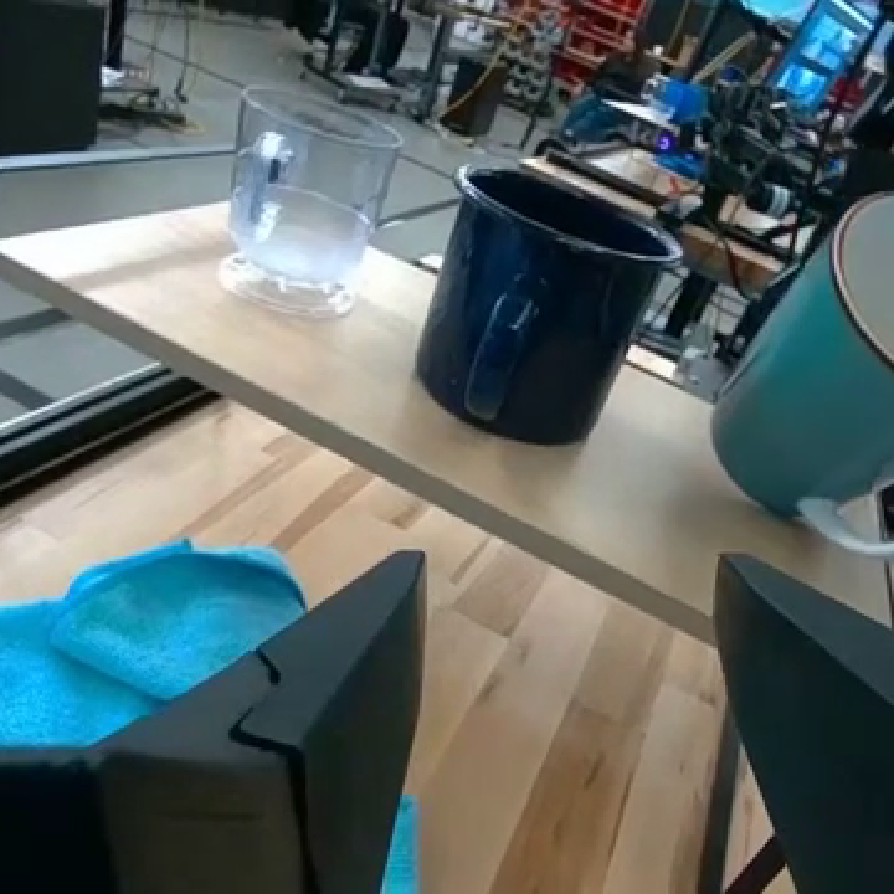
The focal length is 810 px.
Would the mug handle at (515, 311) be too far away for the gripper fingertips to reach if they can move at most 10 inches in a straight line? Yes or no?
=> No.
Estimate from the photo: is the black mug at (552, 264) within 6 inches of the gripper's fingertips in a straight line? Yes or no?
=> No.
